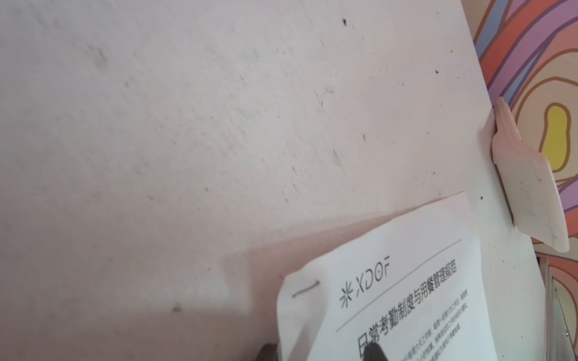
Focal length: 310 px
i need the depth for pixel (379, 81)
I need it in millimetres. 169 millimetres
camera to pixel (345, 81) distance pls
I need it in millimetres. 147 millimetres
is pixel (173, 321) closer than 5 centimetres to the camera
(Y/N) N
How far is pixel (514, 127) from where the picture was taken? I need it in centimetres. 30.5 centimetres
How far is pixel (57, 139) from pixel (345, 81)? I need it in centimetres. 11.3 centimetres
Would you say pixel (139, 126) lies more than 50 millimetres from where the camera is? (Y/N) Y
